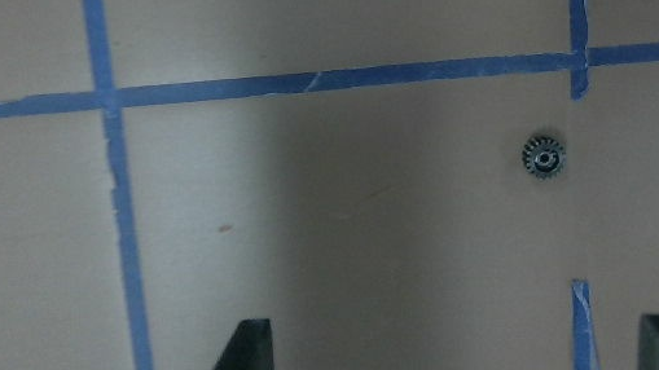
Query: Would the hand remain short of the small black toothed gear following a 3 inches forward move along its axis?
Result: yes
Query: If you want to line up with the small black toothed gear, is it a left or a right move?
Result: right
